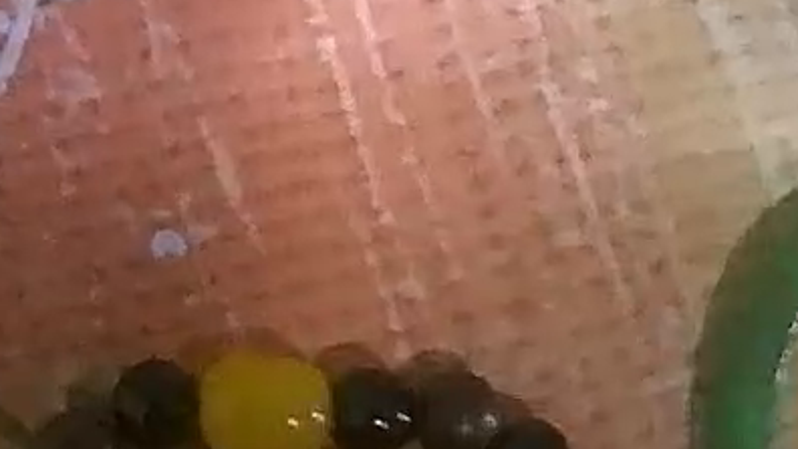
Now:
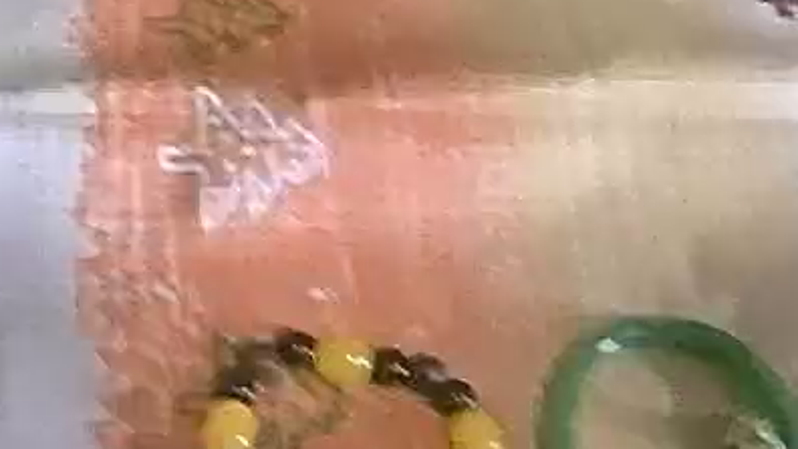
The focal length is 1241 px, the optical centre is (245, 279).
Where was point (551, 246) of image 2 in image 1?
[665, 25]
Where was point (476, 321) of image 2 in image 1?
[534, 234]
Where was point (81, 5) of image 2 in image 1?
out of view
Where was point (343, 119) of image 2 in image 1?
out of view
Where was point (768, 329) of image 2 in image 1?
out of view
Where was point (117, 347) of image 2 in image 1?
out of view
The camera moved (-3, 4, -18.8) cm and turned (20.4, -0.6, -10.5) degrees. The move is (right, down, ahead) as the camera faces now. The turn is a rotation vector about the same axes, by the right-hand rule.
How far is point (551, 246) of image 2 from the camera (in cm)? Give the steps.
In image 1: (665, 25)
Lens distortion: too large to triangulate
Estimated depth ≈ 33.5 cm
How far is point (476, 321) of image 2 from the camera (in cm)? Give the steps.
In image 1: (534, 234)
Lens distortion: small
With the camera's turn undone = (534, 234) rotated by (-20.4, 0.6, 10.5) degrees = (527, 748)
Parallax in y = 748 − 321 = 427 px
Pixels from centre = 748 − 279 = 469 px
Depth = (focal length × move down − pixels from centre × move ahead) ÷ parallax = (1241 × 4 − 469 × (-18.8)) ÷ 427 = (4964 − (-8817.2)) ÷ 427 = 13781.2 ÷ 427 = 32.3 cm
